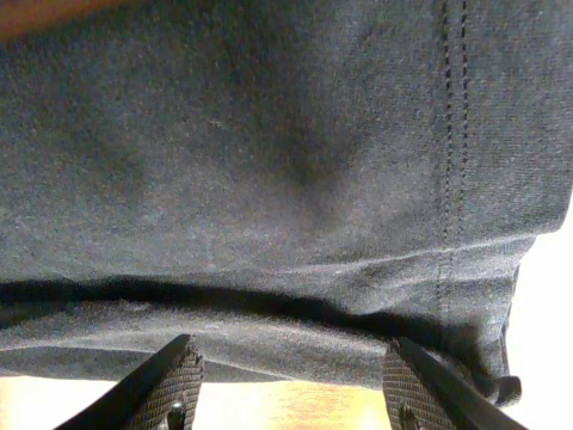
Query: Along the viewing direction, how far away is the stitched hem at (x=450, y=142)?
1) 9cm
2) 16cm
Result: 1
Query: Length of the straight line joining the spot at pixel (x=515, y=354) and the stitched hem at (x=450, y=142)?
1) 6cm
2) 1cm
3) 12cm
4) 3cm
Result: 3
Query: So how far is the spot at pixel (x=364, y=283) from the spot at pixel (x=492, y=186)?
1) 10cm
2) 5cm
Result: 2
Query: what is the distance from camera to the spot at pixel (x=283, y=346) minus the distance to the spot at pixel (x=364, y=283)
No need to be exact.
Result: 3cm
Query: what depth is the spot at pixel (x=117, y=67) at
1) 9cm
2) 17cm
Result: 1
